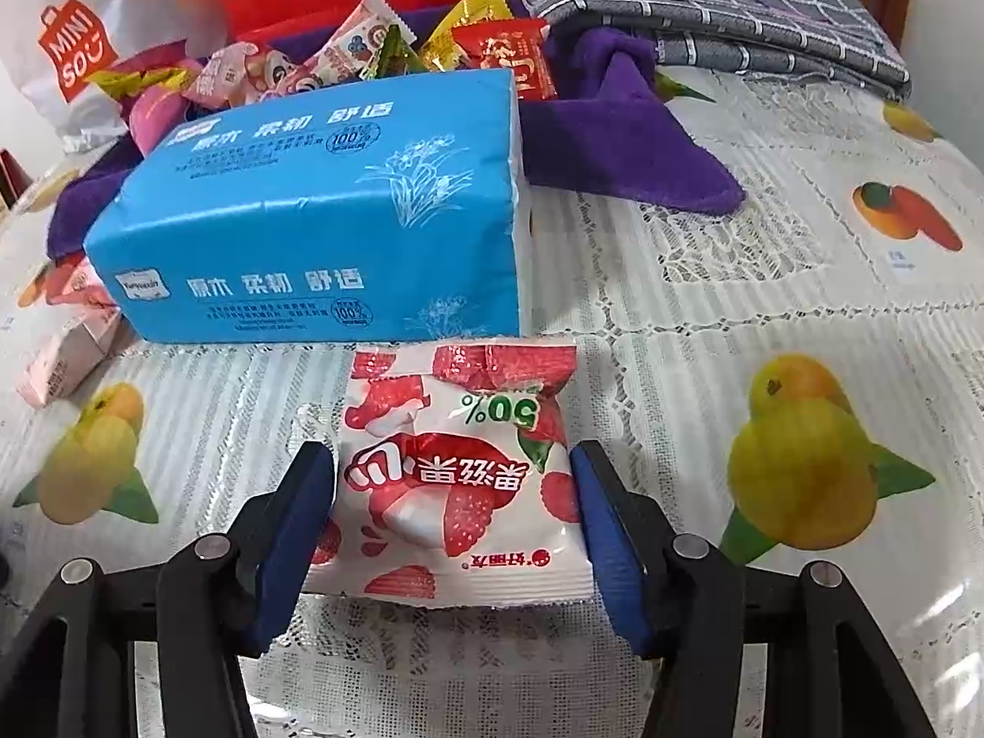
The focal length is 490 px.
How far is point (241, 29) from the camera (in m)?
0.350
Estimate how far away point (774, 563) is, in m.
0.092
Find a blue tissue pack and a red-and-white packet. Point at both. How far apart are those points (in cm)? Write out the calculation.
Blue tissue pack: pixel (363, 211), depth ≈ 12.2 cm
Red-and-white packet: pixel (456, 497), depth ≈ 10.3 cm
Offset across the image ≈ 7.1 cm
Depth offset = 12.2 − 10.3 = 1.9 cm
Total distance = √(offset across the image² + depth offset²) = √(7.1² + 1.9²) = 7.3 cm
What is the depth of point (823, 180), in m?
0.186
